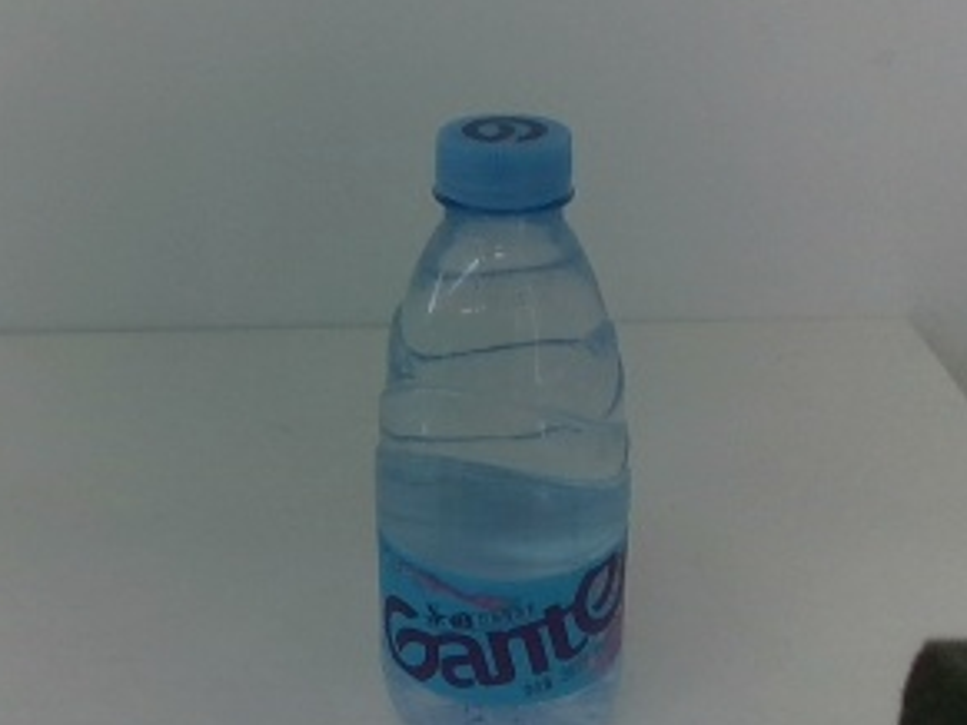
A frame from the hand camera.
(1) The left gripper takes the bottle at (500,404) and the right gripper takes the blue cap at (500,151), both held across their width. Which gripper is opened further, left arm or right arm?
Solution: left arm
(2) If you wanted to hide one of these under the other, which would go underneath, the blue cap at (500,151) or the bottle at (500,404)?
Solution: the blue cap
